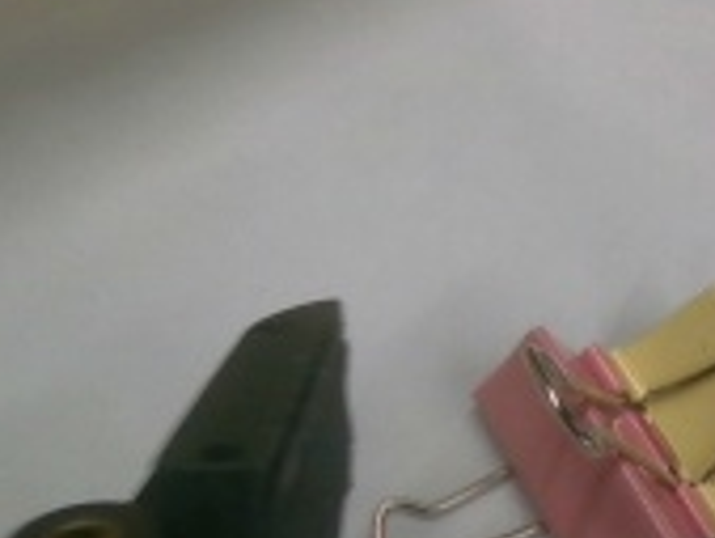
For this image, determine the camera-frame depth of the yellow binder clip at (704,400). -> 16.2 cm
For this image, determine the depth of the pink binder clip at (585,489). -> 14.6 cm
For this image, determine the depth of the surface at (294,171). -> 19.2 cm
